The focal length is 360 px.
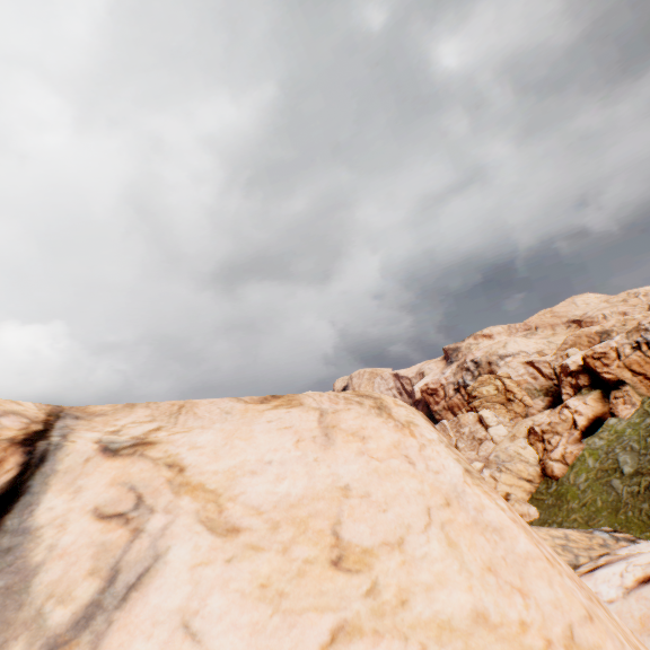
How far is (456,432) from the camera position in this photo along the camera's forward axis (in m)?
46.5

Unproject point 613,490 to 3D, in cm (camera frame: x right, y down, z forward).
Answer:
(2192, 1279, 2790)

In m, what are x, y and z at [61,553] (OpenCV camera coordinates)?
(-2.87, 2.50, 3.69)

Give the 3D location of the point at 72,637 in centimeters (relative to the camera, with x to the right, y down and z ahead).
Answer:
(-235, 291, 313)

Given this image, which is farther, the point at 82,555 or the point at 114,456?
the point at 114,456

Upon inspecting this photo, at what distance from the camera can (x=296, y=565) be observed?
4062 millimetres

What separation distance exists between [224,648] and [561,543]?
9.27 m

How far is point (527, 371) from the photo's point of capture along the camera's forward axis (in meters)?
47.4

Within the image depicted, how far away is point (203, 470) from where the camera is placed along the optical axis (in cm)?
491

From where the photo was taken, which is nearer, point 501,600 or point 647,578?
point 501,600

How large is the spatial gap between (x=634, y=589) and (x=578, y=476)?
3064 cm

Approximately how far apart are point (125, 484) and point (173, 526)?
902mm

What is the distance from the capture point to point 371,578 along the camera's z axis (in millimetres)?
4121

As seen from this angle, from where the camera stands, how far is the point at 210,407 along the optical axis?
6.49m

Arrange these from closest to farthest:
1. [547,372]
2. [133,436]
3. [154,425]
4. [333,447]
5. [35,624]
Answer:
[35,624], [133,436], [154,425], [333,447], [547,372]

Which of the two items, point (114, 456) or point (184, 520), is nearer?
point (184, 520)

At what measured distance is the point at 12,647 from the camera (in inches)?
118

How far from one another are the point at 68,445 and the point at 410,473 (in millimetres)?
5050

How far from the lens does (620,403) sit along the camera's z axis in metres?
34.2

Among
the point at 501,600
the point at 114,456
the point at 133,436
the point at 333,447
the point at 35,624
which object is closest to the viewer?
the point at 35,624

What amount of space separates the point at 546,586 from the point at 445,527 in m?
1.29

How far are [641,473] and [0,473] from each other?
37291mm

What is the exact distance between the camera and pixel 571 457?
33.2 m
